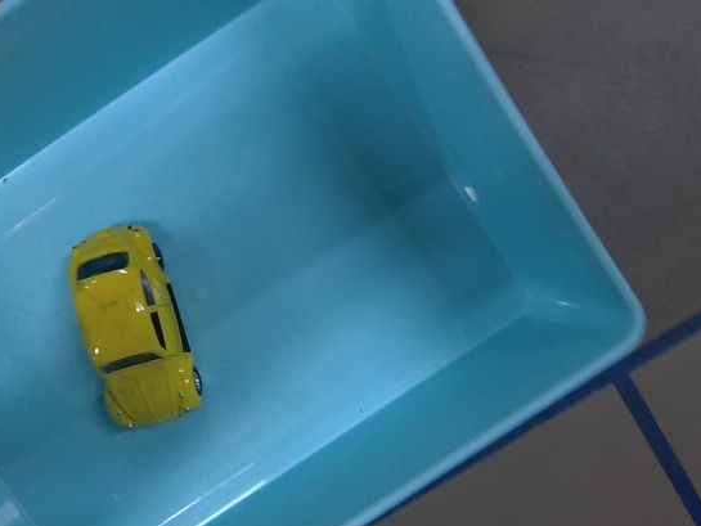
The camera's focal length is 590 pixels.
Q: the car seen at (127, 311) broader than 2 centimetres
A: Yes.
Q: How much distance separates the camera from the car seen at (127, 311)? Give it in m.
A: 0.291 metres.
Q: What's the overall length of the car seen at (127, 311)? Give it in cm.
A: 10.6 centimetres.
